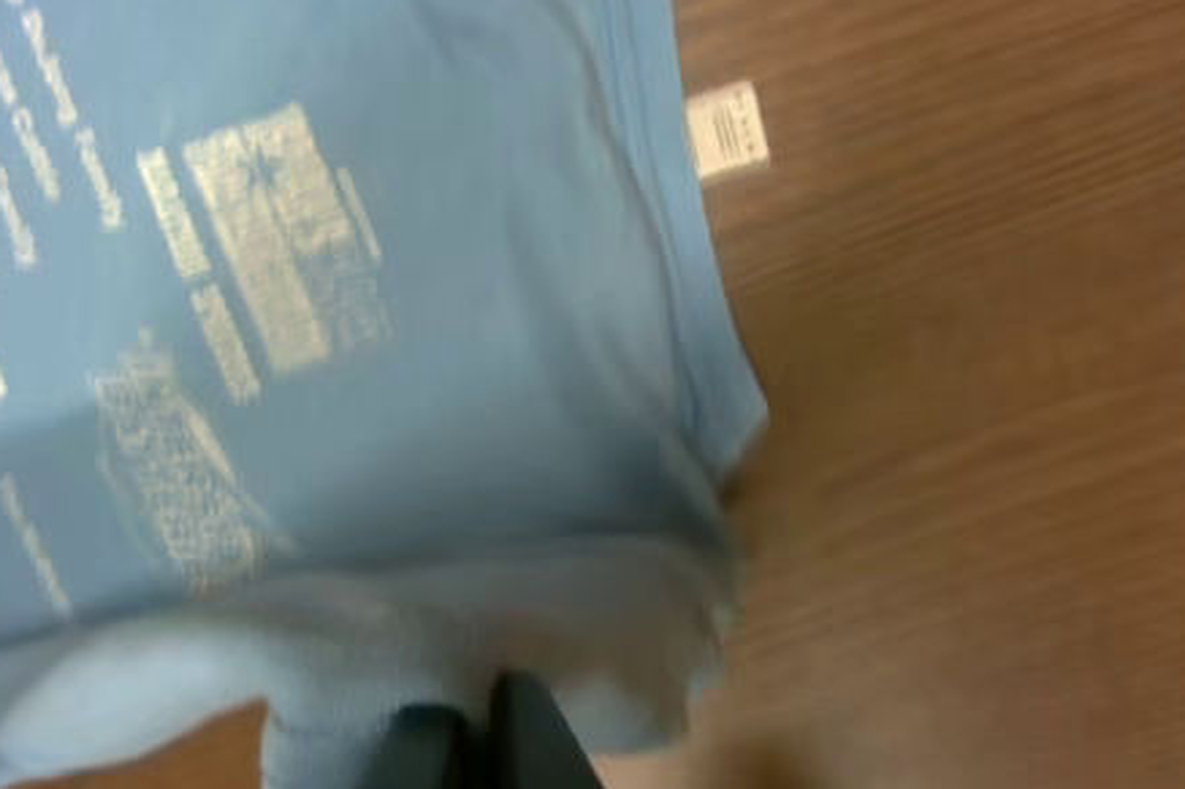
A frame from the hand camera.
Query: Which vertical rule-of-thirds line is the light blue T-shirt at (169, 286) nearer to: left or right?
Result: left
Query: A puck slides from the light blue T-shirt at (169, 286) horizontally toward the right border of the image. Will it go over the image's central vertical line?
Result: yes
